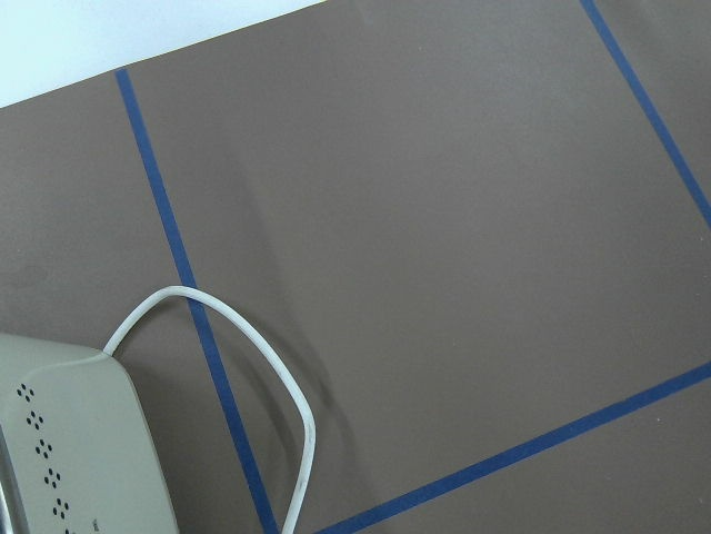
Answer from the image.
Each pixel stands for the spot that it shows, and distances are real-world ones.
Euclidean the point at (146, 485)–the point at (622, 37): 50 cm
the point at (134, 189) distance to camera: 41 cm
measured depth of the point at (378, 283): 39 cm
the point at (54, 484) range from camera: 22 cm
